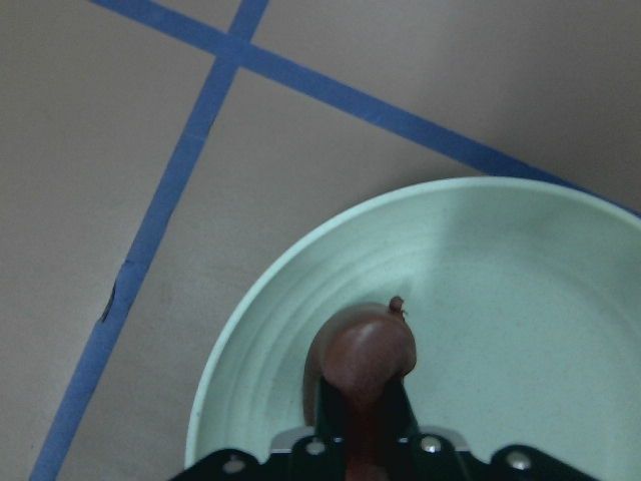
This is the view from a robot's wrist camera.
What distance separates the spot at pixel column 312, row 37 from the camera?
(A) 181 mm
(B) 106 mm
A
How far off is the spot at pixel column 46, row 200 from whoever took this picture?
(A) 183 mm
(B) 1295 mm
(C) 674 mm
(D) 351 mm
A
Need depth of the spot at pixel column 418, row 224 from the camera.
(A) 77 mm
(B) 166 mm
B
Tell me the distance from the viewpoint to the spot at pixel column 259, row 428.
(A) 375 mm
(B) 36 mm
(C) 172 mm
(D) 79 mm
C
Need depth of the spot at pixel column 323, row 125 from the camera.
(A) 121 mm
(B) 81 mm
(C) 180 mm
C
Which of the two, the spot at pixel column 357, row 449 or the spot at pixel column 50, row 387, is further from the camera?
(A) the spot at pixel column 50, row 387
(B) the spot at pixel column 357, row 449
A
Straight-line distance, the spot at pixel column 357, row 449 to the spot at pixel column 323, row 125?
(A) 26 mm
(B) 115 mm
(C) 55 mm
(D) 13 mm
B
